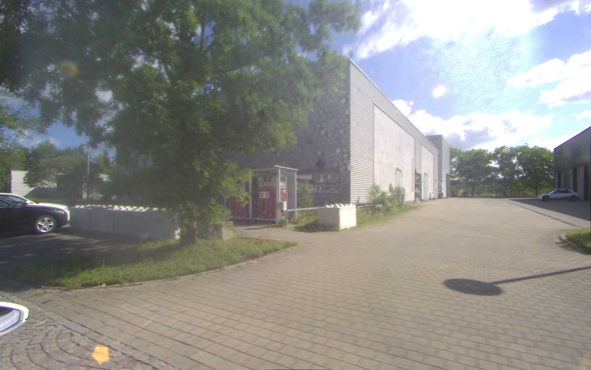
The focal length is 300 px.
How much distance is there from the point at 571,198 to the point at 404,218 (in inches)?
1657

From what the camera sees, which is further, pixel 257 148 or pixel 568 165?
pixel 568 165

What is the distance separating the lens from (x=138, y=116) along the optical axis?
16.8 feet

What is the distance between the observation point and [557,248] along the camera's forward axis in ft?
25.3

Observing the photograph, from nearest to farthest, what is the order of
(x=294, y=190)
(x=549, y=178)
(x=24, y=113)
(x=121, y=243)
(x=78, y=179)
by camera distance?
(x=121, y=243), (x=294, y=190), (x=78, y=179), (x=24, y=113), (x=549, y=178)

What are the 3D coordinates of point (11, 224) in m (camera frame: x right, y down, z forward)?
(-9.28, 1.06, 9.87)

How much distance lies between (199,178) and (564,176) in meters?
72.5

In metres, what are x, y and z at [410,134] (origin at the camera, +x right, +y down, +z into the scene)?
(12.51, -5.85, 32.99)

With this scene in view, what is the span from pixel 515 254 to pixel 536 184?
83.5 metres

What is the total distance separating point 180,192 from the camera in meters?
7.27

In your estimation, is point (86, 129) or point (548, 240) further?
point (548, 240)

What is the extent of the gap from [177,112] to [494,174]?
8711 centimetres

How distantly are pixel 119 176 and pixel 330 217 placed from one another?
1741 cm

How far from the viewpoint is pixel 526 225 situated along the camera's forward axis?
12.7 metres

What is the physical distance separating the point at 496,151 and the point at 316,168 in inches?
3068

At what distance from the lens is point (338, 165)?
18.0 m

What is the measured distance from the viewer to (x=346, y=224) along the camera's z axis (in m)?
10.7

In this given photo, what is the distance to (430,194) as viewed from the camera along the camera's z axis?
46.5 metres

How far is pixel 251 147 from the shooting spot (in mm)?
7541

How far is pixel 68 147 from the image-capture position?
58.8 metres

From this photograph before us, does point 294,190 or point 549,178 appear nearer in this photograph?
point 294,190

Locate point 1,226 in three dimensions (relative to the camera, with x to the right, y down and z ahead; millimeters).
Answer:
(-9412, 1089, 9654)

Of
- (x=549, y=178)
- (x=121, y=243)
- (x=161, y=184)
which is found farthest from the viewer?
(x=549, y=178)
